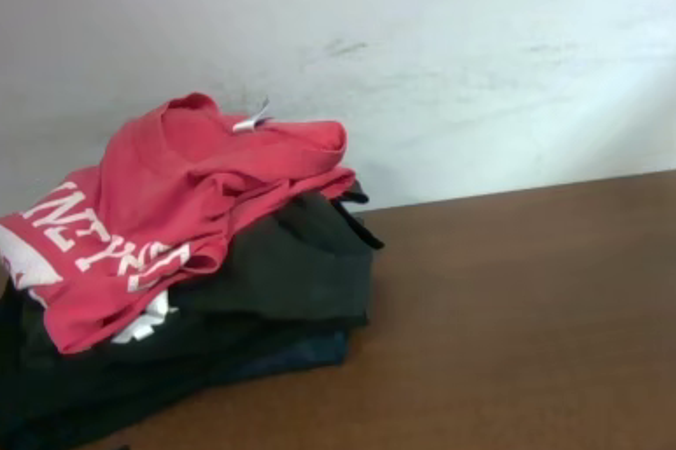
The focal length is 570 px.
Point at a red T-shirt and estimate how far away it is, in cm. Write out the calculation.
Location: (128, 232)
Endpoints: (24, 288), (291, 123)
Size in pixels = sqrt((291 - 24)**2 + (288 - 123)**2) = 314 px
True size ~ 21.1 cm
Distance = focal length * true size / size in pixels = 570 * 21.1 / 314 = 38.3 cm
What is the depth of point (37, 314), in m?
0.353
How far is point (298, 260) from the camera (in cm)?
37.9
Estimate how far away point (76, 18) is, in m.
0.531
